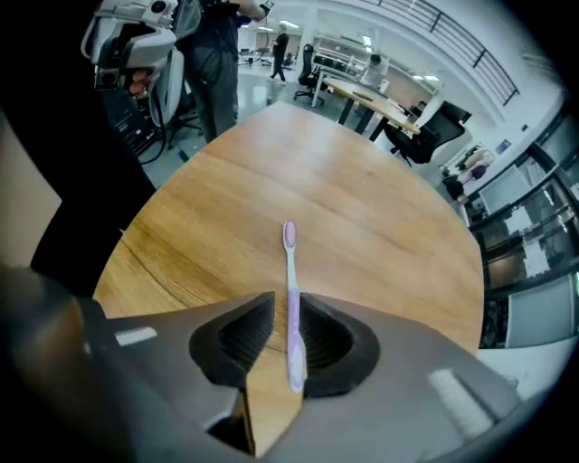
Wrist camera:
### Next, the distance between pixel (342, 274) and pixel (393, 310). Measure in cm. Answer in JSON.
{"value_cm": 9.3}

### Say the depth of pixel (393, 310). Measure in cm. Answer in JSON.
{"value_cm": 13.4}

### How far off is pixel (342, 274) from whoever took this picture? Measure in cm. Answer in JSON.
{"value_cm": 14.4}

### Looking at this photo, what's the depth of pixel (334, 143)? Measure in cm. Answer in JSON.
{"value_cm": 25.2}

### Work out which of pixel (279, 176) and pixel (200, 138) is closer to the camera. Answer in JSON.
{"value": "pixel (279, 176)"}

